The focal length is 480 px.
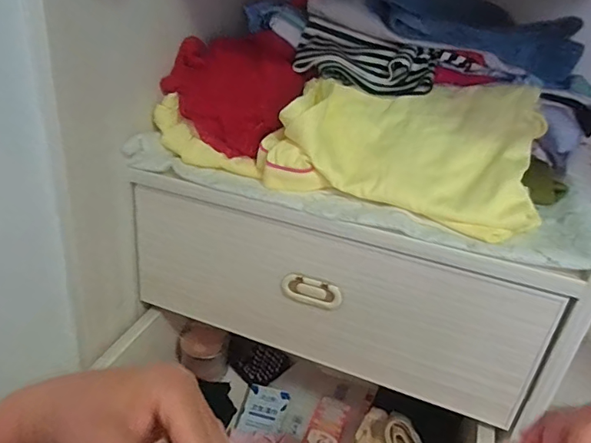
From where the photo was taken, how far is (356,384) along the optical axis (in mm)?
795

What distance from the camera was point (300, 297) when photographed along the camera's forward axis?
0.576 metres

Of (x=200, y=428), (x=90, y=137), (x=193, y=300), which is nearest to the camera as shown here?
(x=200, y=428)

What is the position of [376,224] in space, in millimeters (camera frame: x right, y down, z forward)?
(83, 3, 504)

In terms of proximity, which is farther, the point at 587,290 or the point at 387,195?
the point at 387,195

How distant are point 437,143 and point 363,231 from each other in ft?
0.465

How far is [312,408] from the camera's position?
0.736 meters

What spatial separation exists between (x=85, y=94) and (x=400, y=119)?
13.89 inches

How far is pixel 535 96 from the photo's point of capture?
0.561 m

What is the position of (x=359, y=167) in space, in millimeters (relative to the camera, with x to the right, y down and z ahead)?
(72, -62, 559)

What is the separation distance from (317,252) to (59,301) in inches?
12.11

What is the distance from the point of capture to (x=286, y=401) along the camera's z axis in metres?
0.739

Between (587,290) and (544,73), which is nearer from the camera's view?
(587,290)

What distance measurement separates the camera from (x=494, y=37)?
0.612m

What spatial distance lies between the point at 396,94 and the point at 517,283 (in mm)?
270

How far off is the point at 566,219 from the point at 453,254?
0.148 m

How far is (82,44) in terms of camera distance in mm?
460

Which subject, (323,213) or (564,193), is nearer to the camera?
(323,213)

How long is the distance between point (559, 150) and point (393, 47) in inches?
9.76

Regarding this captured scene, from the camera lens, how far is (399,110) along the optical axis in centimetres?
58.9

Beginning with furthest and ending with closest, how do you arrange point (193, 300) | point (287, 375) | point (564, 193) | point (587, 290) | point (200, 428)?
point (287, 375) > point (193, 300) > point (564, 193) > point (587, 290) > point (200, 428)

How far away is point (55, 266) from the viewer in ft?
1.696

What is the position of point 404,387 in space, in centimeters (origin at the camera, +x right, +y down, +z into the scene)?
(13.2, 20.3, 60.2)
